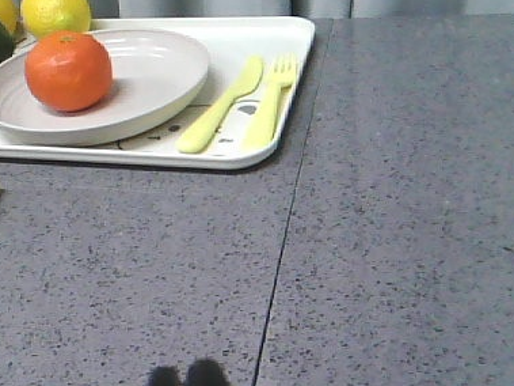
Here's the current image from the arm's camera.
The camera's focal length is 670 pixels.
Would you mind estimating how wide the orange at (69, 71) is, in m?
Around 0.070 m.
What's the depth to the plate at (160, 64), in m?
Around 0.619 m.
